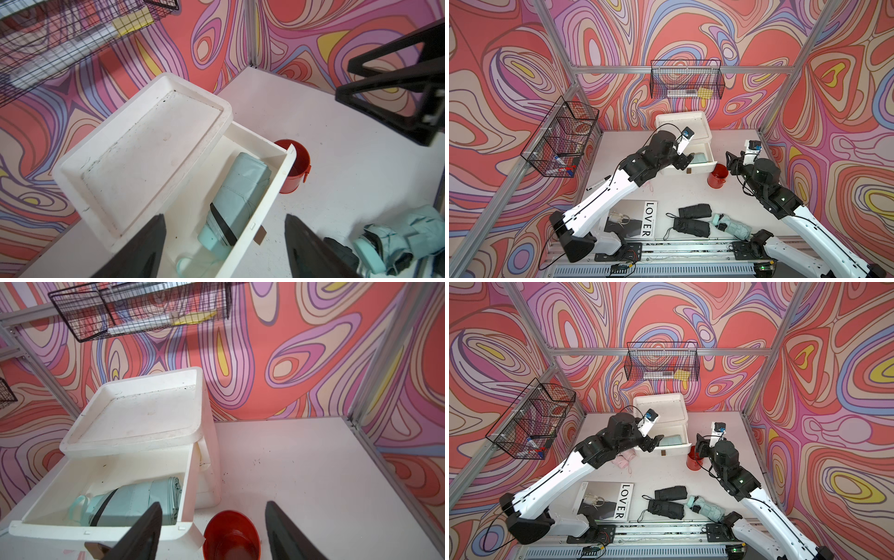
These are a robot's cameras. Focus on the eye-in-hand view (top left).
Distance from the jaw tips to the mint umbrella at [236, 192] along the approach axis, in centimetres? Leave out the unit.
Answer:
12.8
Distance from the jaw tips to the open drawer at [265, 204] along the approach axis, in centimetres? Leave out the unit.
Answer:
9.0
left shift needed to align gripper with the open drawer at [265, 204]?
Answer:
no
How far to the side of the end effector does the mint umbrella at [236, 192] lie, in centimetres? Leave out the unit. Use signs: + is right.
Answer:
2.3
